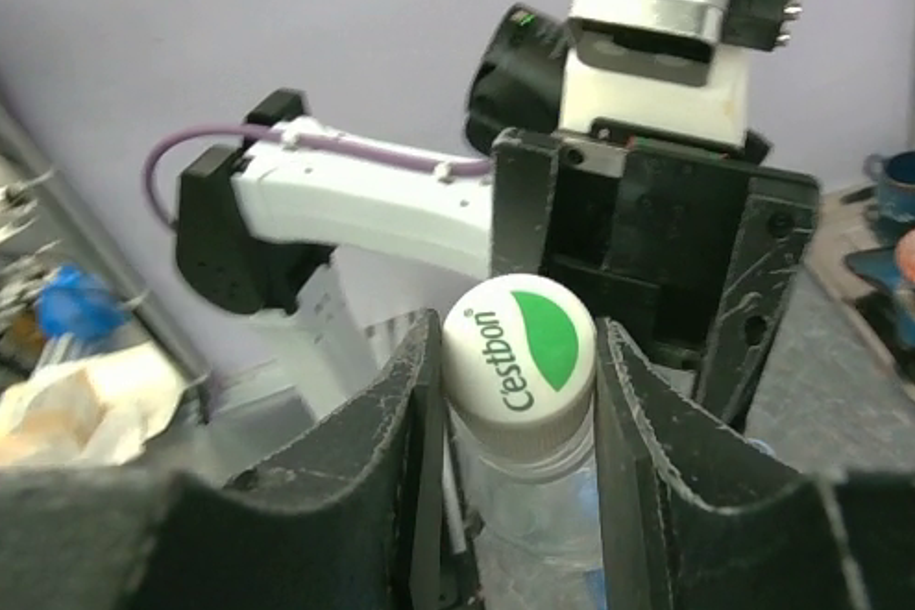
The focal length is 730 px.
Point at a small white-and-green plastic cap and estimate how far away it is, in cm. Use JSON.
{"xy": [520, 337], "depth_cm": 13.3}
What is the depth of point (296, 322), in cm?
50.0
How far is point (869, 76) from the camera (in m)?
0.929
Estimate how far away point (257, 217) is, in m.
0.424
